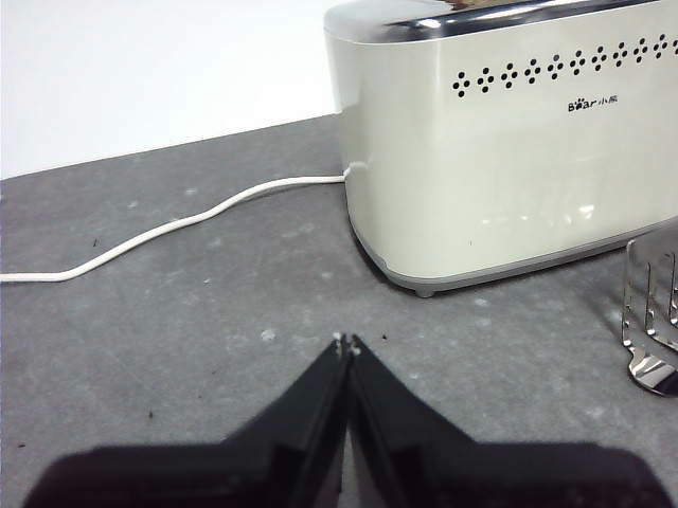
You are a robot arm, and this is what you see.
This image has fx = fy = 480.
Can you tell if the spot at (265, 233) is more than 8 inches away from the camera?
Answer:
Yep.
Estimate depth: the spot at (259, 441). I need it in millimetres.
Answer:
I'd estimate 79 millimetres.
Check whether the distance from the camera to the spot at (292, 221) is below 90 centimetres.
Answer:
Yep.
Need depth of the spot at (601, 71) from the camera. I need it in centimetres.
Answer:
Its depth is about 26.4 centimetres.
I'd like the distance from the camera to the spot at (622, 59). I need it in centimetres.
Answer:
I'd estimate 26.4 centimetres.
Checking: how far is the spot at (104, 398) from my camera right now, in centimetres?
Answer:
It's 29.7 centimetres away.
